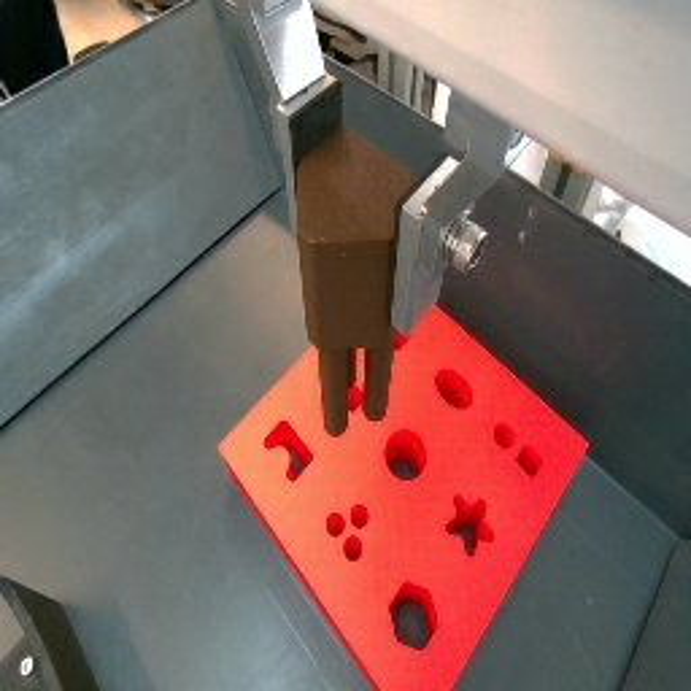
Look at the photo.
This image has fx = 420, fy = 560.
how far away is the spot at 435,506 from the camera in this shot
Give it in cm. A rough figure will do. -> 34 cm
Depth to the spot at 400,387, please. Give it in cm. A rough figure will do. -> 39 cm
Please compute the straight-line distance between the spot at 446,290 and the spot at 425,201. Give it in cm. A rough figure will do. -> 36 cm
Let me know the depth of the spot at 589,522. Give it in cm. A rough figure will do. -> 38 cm
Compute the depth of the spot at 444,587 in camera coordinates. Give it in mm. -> 314 mm
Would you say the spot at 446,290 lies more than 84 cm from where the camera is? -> No
